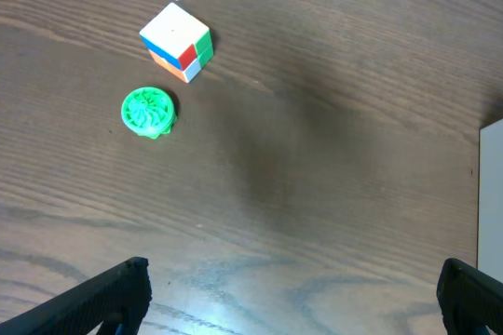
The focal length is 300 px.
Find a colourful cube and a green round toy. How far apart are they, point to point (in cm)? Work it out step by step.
Colourful cube: pixel (174, 35), depth ≈ 30.6 cm
Green round toy: pixel (148, 113), depth ≈ 31.1 cm
Offset across the image ≈ 8.3 cm
Depth offset = 31.1 - 30.6 = 0.5 cm
Total distance = sqrt(offset across the image^2 + depth offset^2) = sqrt(8.3^2 + 0.5^2) = 8.3 cm
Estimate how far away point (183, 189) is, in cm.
32.3
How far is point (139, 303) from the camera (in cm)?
9.0
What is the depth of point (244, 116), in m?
0.349
